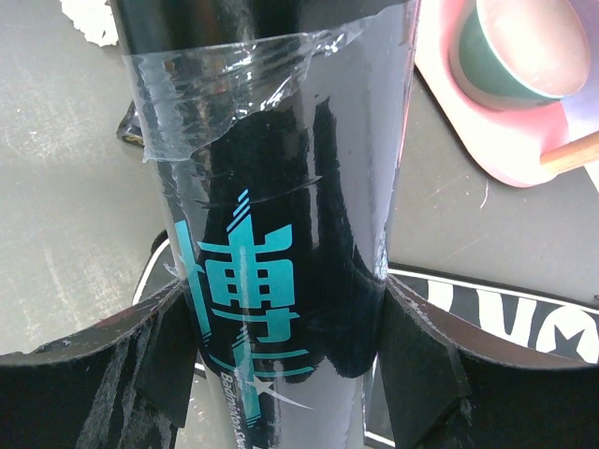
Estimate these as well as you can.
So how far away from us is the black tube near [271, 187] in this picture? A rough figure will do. 81 millimeters
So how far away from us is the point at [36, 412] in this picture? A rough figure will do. 55 millimeters
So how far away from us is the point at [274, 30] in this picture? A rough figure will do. 67 millimeters
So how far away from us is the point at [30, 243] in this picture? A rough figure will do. 268 millimeters
